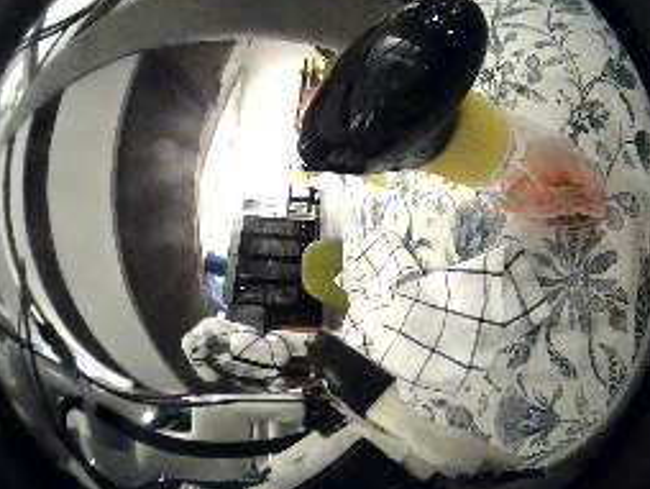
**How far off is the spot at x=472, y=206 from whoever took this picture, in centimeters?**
I'd estimate 21.3 cm.

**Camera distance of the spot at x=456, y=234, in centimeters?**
I'd say 24.0 cm.

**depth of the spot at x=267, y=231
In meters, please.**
It's 4.259 m away.

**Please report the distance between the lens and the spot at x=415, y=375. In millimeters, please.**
211 mm or so.

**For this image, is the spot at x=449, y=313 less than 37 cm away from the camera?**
yes

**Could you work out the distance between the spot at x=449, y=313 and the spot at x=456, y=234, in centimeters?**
Around 10.8 cm.

